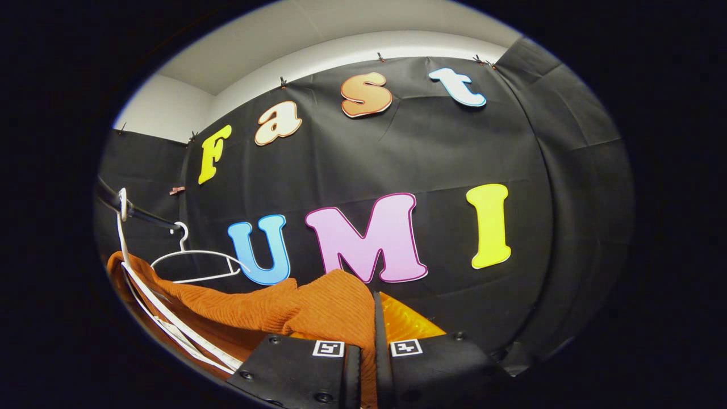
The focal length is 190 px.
Question: I'd like the distance from the camera to pixel column 225, row 289.
Answer: Roughly 63.1 cm.

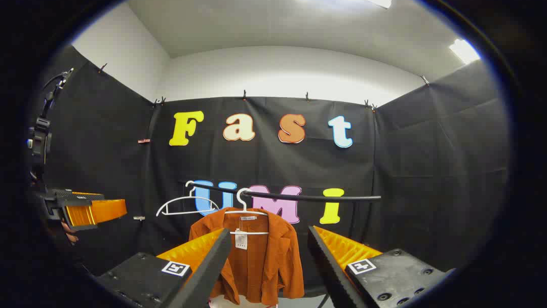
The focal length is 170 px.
Question: I'd like the distance from the camera to pixel column 383, row 81.
Answer: Roughly 184.5 cm.

